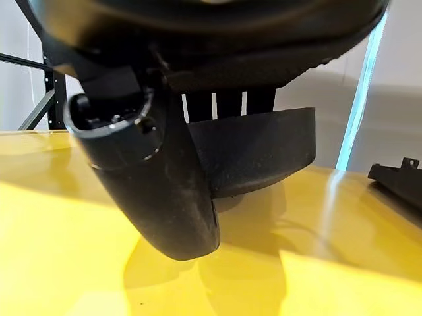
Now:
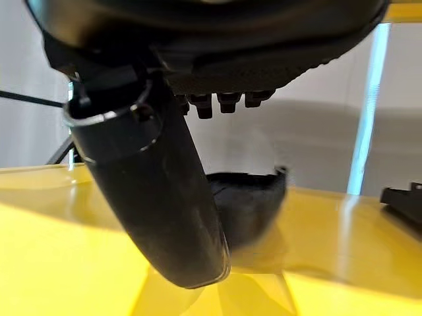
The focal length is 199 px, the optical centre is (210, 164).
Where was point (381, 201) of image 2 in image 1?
[369, 176]
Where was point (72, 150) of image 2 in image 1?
[47, 113]
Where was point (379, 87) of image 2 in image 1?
[376, 59]
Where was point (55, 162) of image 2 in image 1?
[28, 128]
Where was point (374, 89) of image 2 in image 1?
[372, 60]
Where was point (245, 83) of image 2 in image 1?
on the gripper
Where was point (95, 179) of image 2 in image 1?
on the gripper
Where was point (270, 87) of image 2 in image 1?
on the gripper
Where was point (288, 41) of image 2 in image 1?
on the gripper
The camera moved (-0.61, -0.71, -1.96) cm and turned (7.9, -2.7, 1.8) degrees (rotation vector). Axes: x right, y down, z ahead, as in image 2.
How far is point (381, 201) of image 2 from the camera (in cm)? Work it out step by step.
Same point in image 1: (369, 176)
Lens distortion: small
With the camera's turn undone = (369, 176) rotated by (-7.9, 2.7, -1.8) degrees = (389, 200)
Parallax in x = 389 - 381 = 8 px, too small to triangulate
Depth: about 30.1 cm
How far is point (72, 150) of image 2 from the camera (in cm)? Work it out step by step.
Same point in image 1: (47, 113)
Lens distortion: small
With the camera's turn undone = (47, 113) rotated by (-7.9, 2.7, -1.8) degrees = (65, 147)
Parallax in x = 65 - 72 = -7 px, too small to triangulate
Depth: about 59.2 cm
